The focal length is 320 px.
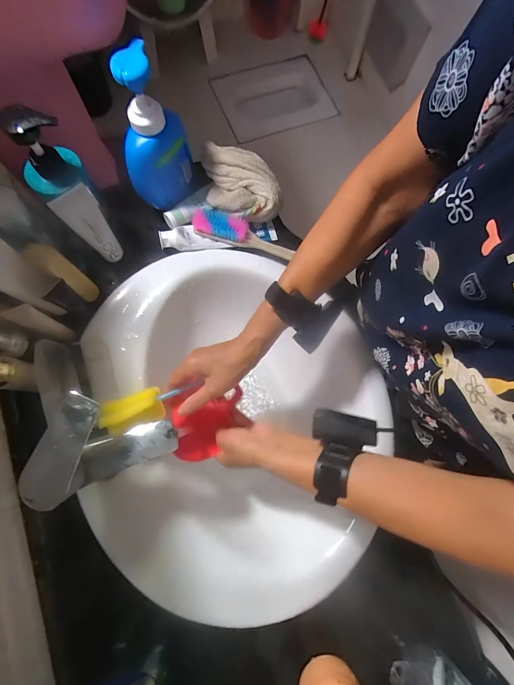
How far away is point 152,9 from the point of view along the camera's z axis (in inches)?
62.48

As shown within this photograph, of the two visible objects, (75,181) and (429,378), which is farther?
(75,181)

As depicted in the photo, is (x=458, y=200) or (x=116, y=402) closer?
(x=458, y=200)

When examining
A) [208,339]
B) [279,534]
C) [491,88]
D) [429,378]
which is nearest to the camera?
[491,88]

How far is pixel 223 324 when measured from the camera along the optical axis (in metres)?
0.609

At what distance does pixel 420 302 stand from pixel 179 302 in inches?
15.50

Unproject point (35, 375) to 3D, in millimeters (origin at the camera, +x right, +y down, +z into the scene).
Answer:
(-287, 43, 410)

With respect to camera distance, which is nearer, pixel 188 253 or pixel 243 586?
pixel 243 586

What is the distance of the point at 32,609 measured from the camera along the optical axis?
0.352 metres

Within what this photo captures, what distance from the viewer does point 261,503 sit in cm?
54.9

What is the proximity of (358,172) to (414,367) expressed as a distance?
196 millimetres

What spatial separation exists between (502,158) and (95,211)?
44.2 cm

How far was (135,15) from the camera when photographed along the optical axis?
1.604 metres

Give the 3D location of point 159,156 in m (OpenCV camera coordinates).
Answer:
(-0.140, -0.267, 0.453)

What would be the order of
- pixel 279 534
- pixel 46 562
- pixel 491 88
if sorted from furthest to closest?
pixel 279 534
pixel 46 562
pixel 491 88

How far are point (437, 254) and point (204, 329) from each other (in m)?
0.436

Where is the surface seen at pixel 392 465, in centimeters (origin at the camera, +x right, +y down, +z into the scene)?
(14.0, 12.6, 32.6)

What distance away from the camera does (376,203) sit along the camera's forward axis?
30.0 cm

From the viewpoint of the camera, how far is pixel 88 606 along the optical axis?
1.268ft

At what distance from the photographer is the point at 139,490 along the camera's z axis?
431 mm

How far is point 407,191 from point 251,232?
298mm

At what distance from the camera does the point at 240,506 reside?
52.4 cm

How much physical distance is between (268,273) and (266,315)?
18.5 centimetres
